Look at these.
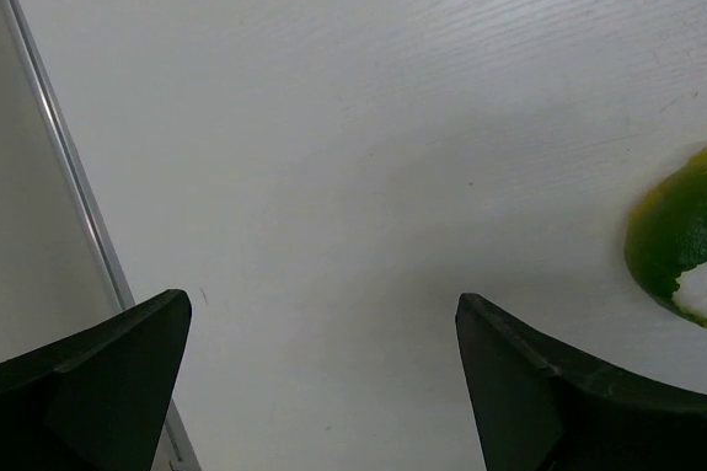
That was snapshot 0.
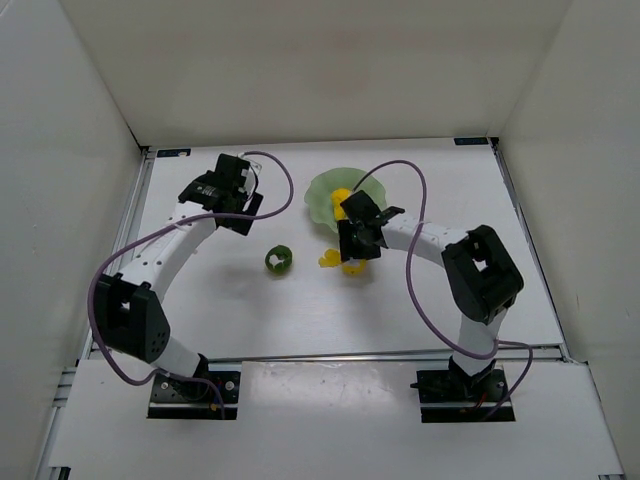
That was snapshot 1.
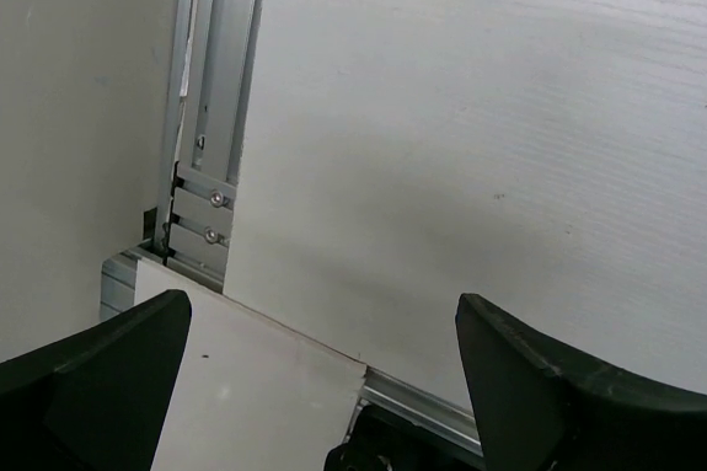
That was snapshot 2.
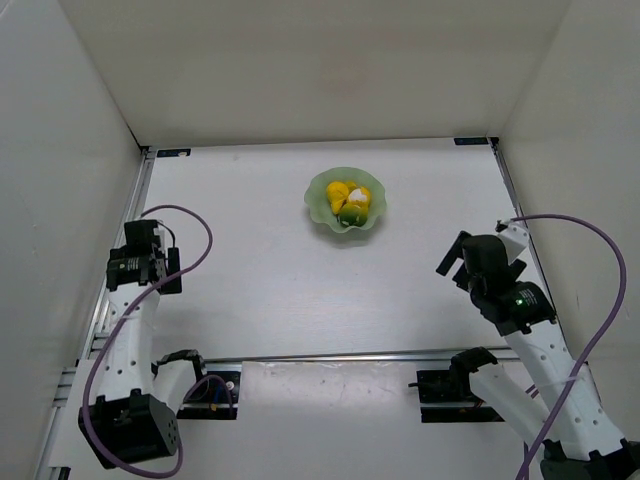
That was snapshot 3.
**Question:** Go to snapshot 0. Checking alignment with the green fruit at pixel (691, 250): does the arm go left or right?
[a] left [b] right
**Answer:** [b]

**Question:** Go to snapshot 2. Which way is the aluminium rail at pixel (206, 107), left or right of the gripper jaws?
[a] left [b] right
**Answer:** [a]

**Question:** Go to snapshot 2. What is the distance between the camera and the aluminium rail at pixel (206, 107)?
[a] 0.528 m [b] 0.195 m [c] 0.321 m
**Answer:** [c]

